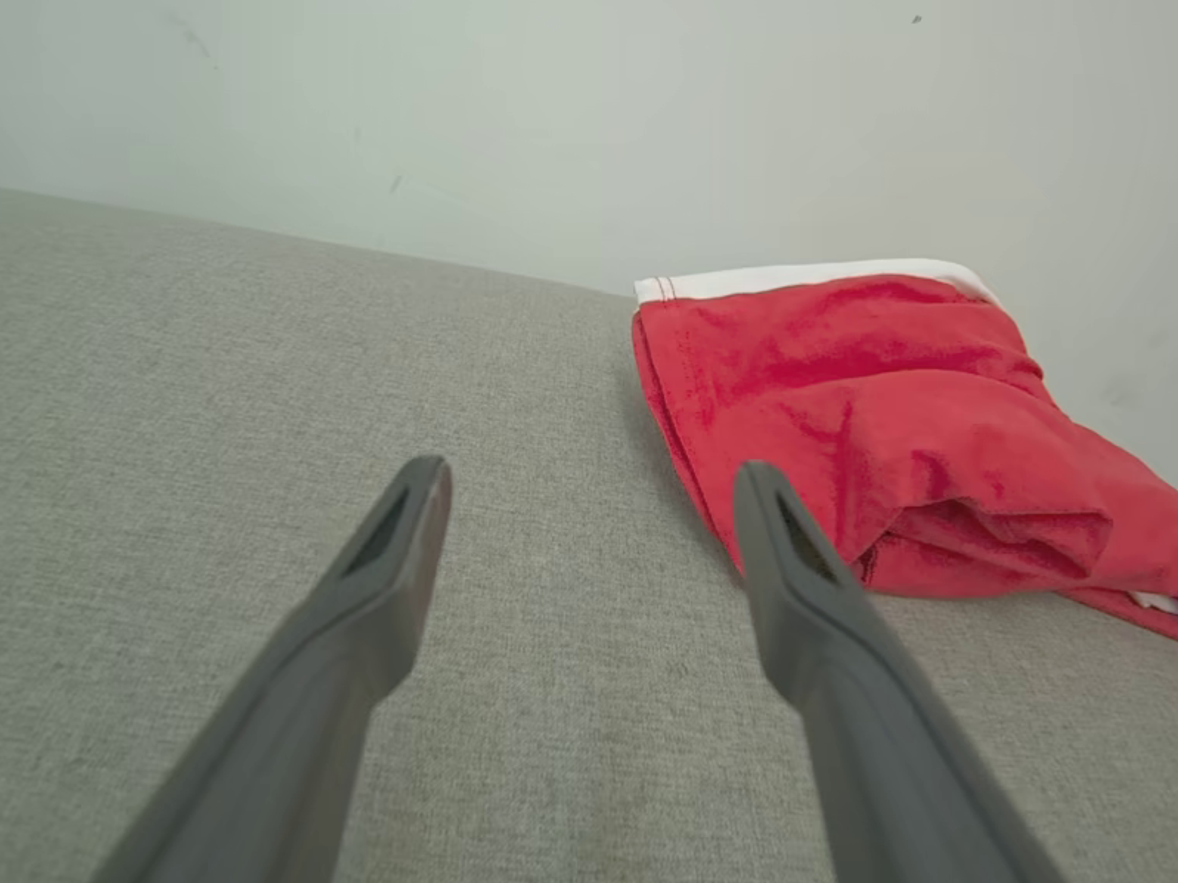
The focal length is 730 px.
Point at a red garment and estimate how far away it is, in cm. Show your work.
Pixel: (859, 378)
Edges: (940, 597), (1000, 311)
Size in pixels = √((1000 − 940)² + (597 − 311)²) = 292 px
Physical size ≈ 11.4 cm
Depth = focal length × physical size / size in pixels = 730 × 11.4 / 292 = 28.5 cm
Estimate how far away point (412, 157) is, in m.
0.580
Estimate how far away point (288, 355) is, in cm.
30.2
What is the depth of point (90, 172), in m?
0.579
